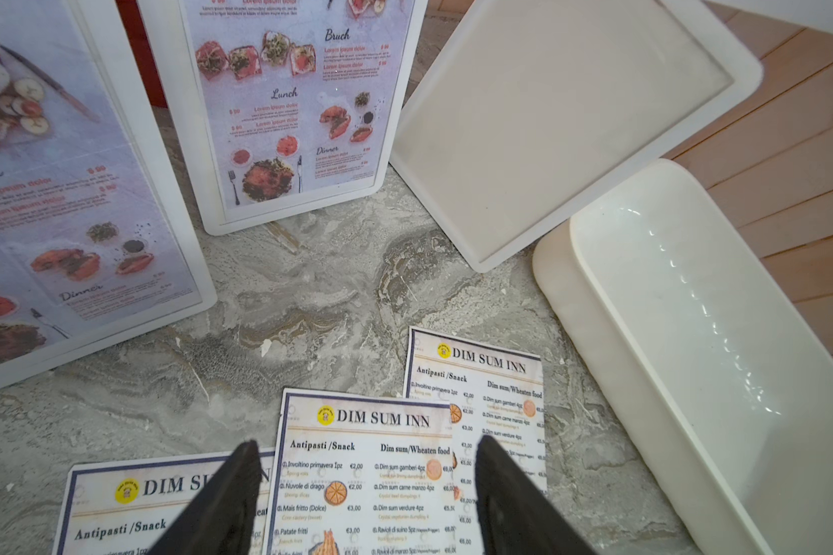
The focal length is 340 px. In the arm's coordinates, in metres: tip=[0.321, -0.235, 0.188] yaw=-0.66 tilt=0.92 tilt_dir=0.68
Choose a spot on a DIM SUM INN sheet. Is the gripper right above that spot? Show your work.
DIM SUM INN sheet: pixel (360, 497)
Spot straight below the gripper: (299, 432)
Offset right in the image ≈ 0.047 m
Offset up in the image ≈ -0.041 m
Image right, in the arm's axes = (cos(yaw), sin(yaw)) = (cos(-0.66), sin(-0.66)) = (0.790, -0.613)
Image up, in the arm's axes = (-sin(yaw), cos(yaw)) = (0.613, 0.790)
Move = offset right · image right + offset up · image up = 0.047 · (0.790, -0.613) + (-0.041) · (0.613, 0.790) = (0.012, -0.061) m
New position = tip + move = (0.321, -0.235) + (0.012, -0.061) = (0.333, -0.296) m
Length of the move = √(0.012² + (-0.061)²) = 0.062 m
Lined up (within 0.02 m)? 0.062 ≥ 0.02, so no
